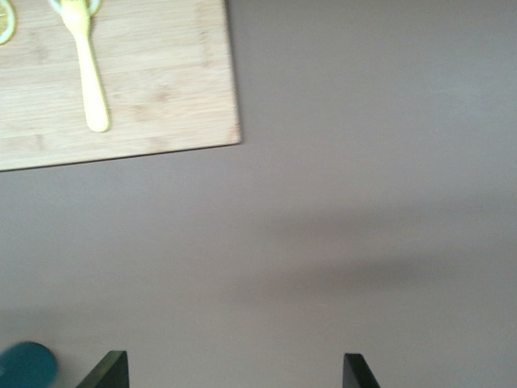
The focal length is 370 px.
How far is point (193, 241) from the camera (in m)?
0.470
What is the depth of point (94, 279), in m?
0.477
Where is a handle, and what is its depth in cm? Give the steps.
Location: (94, 102)
Edge pixels: (84, 36), (99, 131)
Size in pixels = √((99 − 84)² + (131 − 36)²) = 96 px
True size ≈ 10.4 cm
Distance from the camera = focal length × true size ÷ size in pixels = 370 × 10.4 ÷ 96 = 40.1 cm
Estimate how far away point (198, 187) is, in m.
0.458
